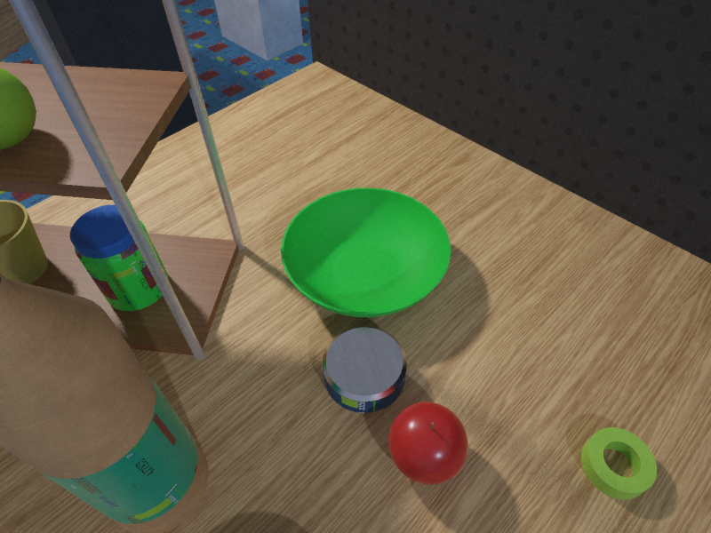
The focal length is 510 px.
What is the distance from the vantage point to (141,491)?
0.370 m

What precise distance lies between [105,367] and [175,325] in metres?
0.286

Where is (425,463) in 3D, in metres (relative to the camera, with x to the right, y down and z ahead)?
(0.058, 0.164, 0.422)

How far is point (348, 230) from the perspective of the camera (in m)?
0.656

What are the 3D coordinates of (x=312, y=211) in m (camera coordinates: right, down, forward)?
(-0.054, -0.068, 0.636)

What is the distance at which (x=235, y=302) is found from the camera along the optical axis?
0.598m

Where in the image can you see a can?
(364, 369)

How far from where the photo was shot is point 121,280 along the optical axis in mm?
531

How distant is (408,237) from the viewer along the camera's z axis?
64.1cm

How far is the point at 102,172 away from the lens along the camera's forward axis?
34.9 centimetres

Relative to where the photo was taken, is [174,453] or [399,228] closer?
[174,453]

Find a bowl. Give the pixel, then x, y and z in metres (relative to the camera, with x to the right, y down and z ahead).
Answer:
(365, 251), at (0.013, -0.018, 0.640)

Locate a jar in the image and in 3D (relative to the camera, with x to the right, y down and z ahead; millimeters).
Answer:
(115,258), at (-242, -8, 511)

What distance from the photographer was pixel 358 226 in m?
0.658

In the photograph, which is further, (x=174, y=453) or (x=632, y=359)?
(x=632, y=359)

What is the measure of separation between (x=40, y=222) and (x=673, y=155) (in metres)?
0.802

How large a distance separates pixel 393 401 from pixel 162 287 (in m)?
0.246

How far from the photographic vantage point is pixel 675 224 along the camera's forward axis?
24.67 inches

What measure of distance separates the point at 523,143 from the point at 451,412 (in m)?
0.435

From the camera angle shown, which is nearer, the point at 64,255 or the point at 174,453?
the point at 174,453
